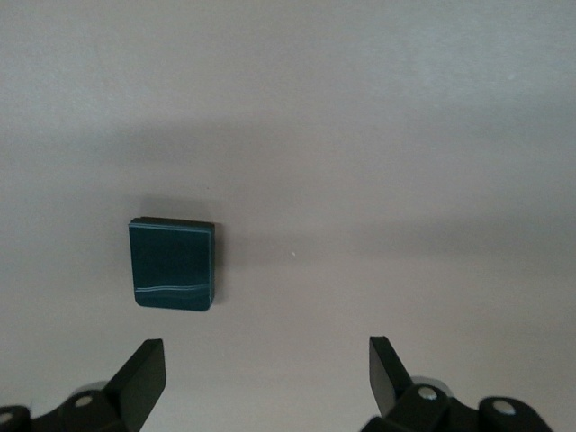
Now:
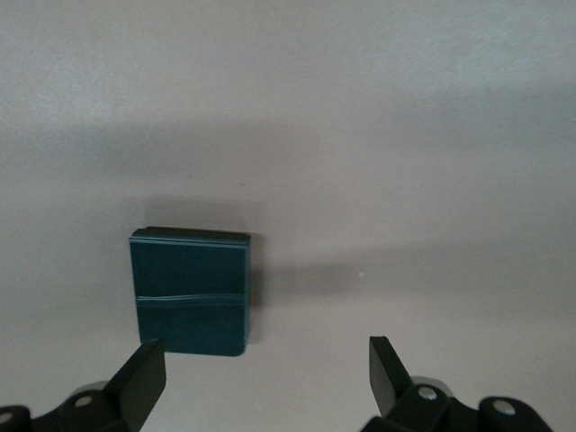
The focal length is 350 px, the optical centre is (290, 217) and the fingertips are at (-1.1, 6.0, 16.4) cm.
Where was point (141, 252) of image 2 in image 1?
[138, 235]
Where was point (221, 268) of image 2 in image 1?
[195, 247]
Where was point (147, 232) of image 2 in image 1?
[142, 220]
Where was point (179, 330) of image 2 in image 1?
[163, 292]
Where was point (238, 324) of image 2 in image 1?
[205, 287]
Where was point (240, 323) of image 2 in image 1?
[207, 287]
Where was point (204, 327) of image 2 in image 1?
[181, 289]
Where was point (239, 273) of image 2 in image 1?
[206, 251]
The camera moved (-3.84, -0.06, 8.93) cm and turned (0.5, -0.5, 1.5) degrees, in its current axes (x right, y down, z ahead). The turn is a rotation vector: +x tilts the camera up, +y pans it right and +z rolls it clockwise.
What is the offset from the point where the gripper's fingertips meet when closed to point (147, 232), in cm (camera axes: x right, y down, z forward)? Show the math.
Same point in image 1: (142, 220)
Lens distortion: small
Without the rotation = (142, 220) rotated by (-0.5, 0.5, -1.5) degrees = (146, 227)
Parallax in y = 227 − 232 = -5 px, too small to triangulate
Estimated depth ≈ 21.1 cm
Right of the camera = (x − centre x) × depth ÷ focal length = (147 − 290) × 21.1 ÷ 350 = -8.6 cm
Down from the camera = (y − centre y) × depth ÷ focal length = (232 − 217) × 21.1 ÷ 350 = 0.9 cm
From the fingertips = (right, down, depth) − fingertips = (-8.6, 0.9, 21.1) − (-1.1, 6.0, 16.4) = (-7.5, -5.1, 4.7) cm
Between the fingers? no
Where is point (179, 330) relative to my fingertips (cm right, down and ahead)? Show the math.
Same point in image 1: (163, 292)
Lens distortion: small
Without the rotation = (163, 292) rotated by (-0.5, 0.5, -1.5) degrees = (168, 298)
Parallax in y = 298 − 330 = -32 px
Pixels from centre = 298 − 217 = 81 px
Depth = (focal length × move down − pixels from centre × move ahead) ÷ parallax = (350 × (-0.06) − 81 × 8.93) ÷ (-32) = (-21 − 723.33) ÷ (-32) = -744.33 ÷ (-32) = 23.3 cm
Right of the camera = (x − centre x) × depth ÷ focal length = (179 − 290) × 23.3 ÷ 350 = -7.4 cm
Down from the camera = (y − centre y) × depth ÷ focal length = (330 − 217) × 23.3 ÷ 350 = 7.5 cm
From the fingertips = (right, down, depth) − fingertips = (-7.4, 7.5, 23.3) − (-1.1, 6.0, 16.4) = (-6.3, 1.5, 6.9) cm
Between the fingers? no
